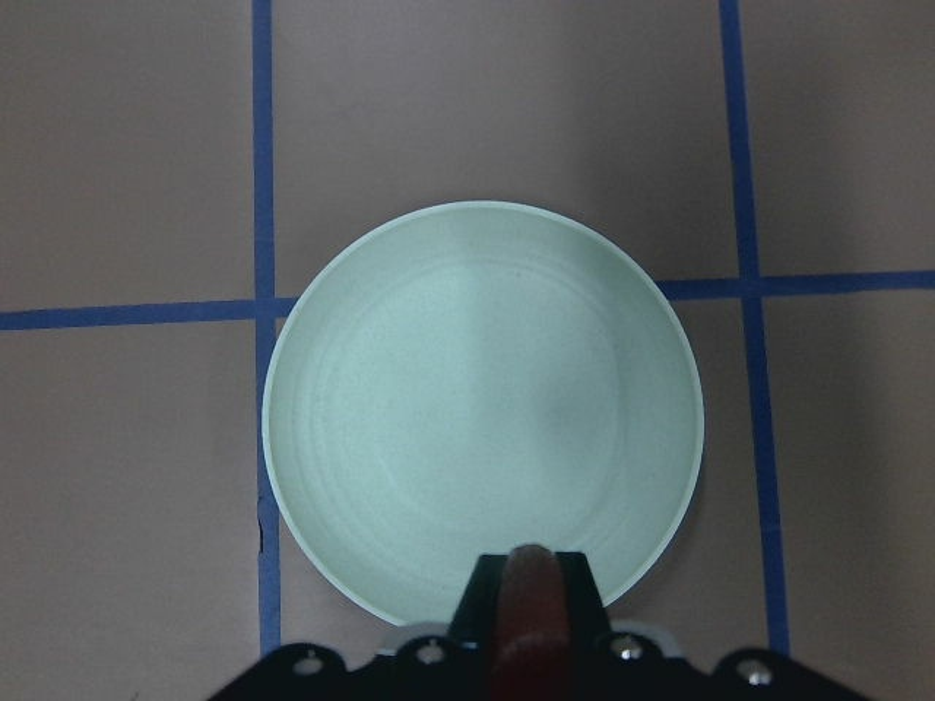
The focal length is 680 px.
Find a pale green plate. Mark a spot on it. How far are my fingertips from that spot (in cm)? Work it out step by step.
Where the fingertips would meet: at (523, 595), depth ~ 16.0 cm
Pale green plate: at (485, 390), depth ~ 33.0 cm
Forward = object depth - fingertip depth = 33.0 - 16.0 = 17.0 cm
Right of the fingertips ~ -0.6 cm
Down from the fingertips ~ -3.8 cm
Total distance = sqrt(forward**2 + right**2 + down**2) = sqrt(17.0**2 + (-0.6)**2 + (-3.8)**2) = 17.4 cm
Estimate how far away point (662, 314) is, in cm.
31.0
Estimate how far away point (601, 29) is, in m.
0.346
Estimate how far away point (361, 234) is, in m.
0.339
